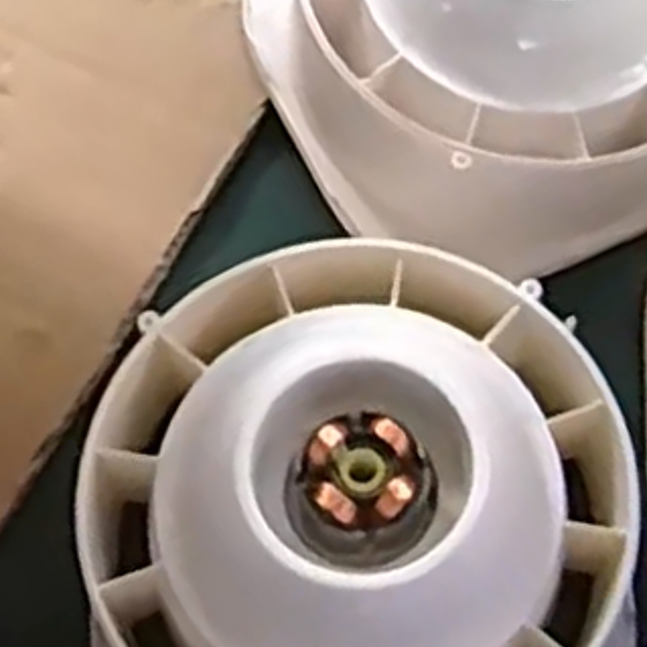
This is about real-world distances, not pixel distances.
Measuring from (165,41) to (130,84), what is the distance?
0.058ft

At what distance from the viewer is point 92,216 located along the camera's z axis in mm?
379

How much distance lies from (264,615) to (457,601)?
1.71 inches

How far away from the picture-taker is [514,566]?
0.959 ft

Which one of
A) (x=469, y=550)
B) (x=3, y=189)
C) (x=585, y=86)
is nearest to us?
(x=469, y=550)

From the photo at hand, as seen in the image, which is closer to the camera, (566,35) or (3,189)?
(566,35)

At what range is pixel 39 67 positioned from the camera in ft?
1.31

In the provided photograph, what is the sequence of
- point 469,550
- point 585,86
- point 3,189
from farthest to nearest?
point 3,189 > point 585,86 > point 469,550

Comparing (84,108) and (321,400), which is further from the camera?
(84,108)

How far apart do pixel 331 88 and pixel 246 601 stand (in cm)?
16.0

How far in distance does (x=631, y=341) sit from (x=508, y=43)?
3.63 inches

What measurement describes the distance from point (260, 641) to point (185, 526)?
1.25 inches

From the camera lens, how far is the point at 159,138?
1.275 ft

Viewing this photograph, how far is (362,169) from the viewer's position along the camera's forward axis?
1.238ft

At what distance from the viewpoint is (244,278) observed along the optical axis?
326mm

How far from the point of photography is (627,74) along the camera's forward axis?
0.34 m

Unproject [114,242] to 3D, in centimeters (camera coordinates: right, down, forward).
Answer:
(-5.9, -2.3, 37.5)

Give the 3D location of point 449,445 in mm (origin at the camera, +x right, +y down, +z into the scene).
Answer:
(30, 29, 306)

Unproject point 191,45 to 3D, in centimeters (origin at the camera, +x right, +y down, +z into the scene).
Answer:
(-4.0, -8.5, 40.0)

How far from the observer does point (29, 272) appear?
372mm

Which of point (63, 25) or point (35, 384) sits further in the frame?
point (63, 25)

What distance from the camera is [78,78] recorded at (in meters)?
0.40

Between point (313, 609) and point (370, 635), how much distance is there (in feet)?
0.05
